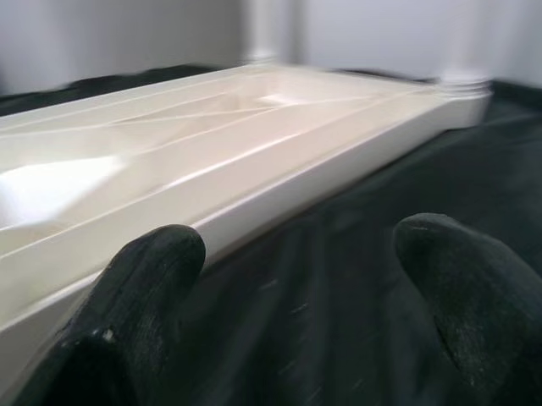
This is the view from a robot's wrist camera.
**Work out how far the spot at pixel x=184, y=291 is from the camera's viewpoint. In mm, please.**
around 86 mm

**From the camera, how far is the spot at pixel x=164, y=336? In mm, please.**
around 74 mm

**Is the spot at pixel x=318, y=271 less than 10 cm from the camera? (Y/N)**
N

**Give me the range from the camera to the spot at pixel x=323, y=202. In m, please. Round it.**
around 0.23 m

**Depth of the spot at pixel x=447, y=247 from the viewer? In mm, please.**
around 77 mm

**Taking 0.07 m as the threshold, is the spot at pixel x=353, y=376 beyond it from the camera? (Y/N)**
Y

